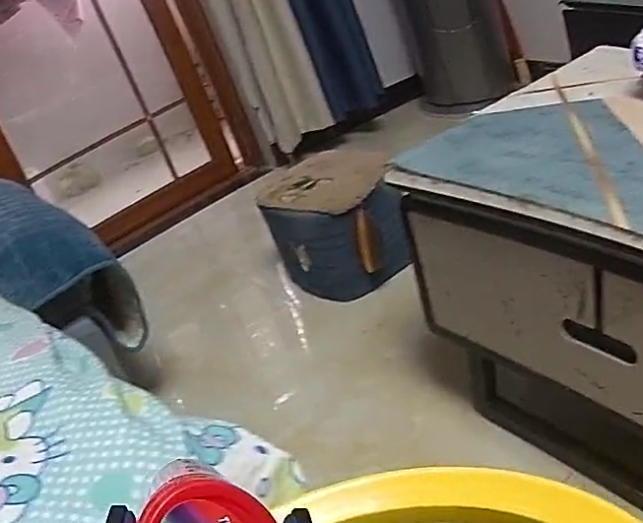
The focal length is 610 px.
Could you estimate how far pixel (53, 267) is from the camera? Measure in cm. ~95.4 cm
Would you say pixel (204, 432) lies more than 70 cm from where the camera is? nope
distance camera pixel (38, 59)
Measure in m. ~1.828 m
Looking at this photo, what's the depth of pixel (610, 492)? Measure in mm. ~754 mm
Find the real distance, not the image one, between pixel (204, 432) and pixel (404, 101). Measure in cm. ~233.6 cm
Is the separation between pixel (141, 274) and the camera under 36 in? nope
